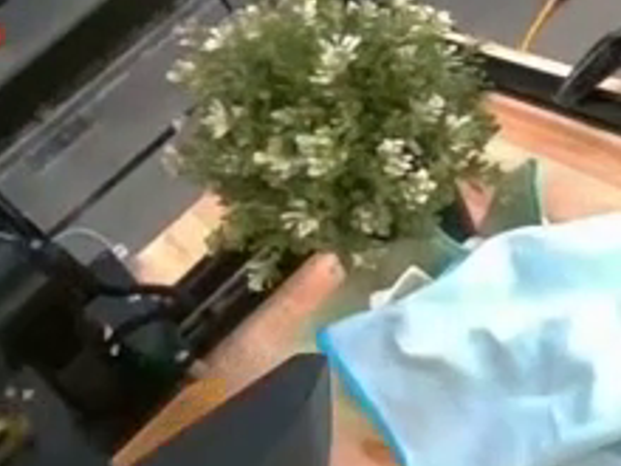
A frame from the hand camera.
Which has more distance from the camera: the spot at x=311, y=91 or the spot at x=201, y=320? the spot at x=201, y=320
Nearer to camera: the spot at x=365, y=312, or the spot at x=103, y=275? the spot at x=365, y=312
Depth of the spot at x=484, y=410 from the viewer? Use cm. 46.8 cm
